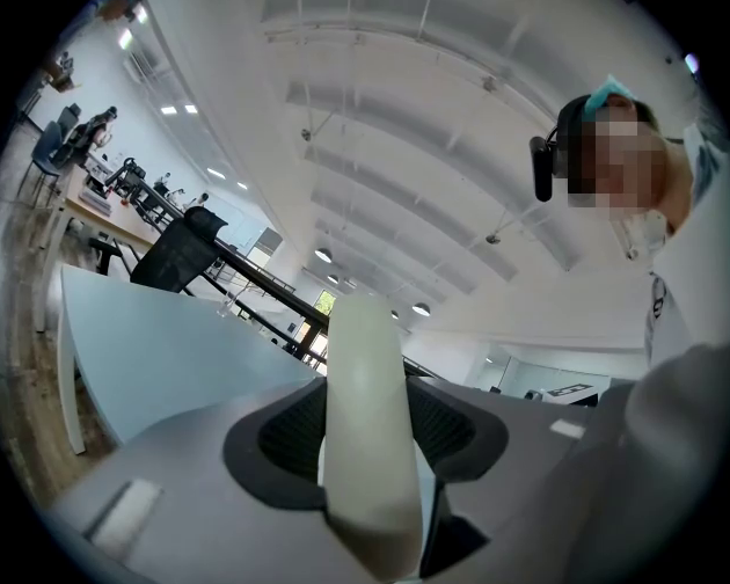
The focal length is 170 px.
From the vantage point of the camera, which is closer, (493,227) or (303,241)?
(493,227)

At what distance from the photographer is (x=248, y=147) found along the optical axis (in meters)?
2.214

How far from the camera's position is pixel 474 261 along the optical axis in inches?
140.27

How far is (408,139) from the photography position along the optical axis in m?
1.956

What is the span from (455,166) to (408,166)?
885 millimetres

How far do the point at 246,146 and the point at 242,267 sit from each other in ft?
9.697

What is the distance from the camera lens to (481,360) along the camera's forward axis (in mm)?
3537

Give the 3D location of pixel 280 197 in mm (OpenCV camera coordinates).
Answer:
(-2076, -2342, 3805)

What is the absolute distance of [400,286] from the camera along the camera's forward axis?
6100 mm

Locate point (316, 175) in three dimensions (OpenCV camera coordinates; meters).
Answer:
(-1.214, -2.953, 3.893)

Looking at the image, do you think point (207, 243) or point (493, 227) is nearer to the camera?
point (207, 243)

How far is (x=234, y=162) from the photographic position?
2.271 m

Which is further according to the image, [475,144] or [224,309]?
[475,144]

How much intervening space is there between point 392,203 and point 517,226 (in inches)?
97.67

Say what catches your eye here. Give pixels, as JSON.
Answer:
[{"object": "handset", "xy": [367, 436]}]

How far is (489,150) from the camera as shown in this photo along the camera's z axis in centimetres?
155.6

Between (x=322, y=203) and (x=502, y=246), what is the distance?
185.02 inches

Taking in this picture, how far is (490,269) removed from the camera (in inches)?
136.28
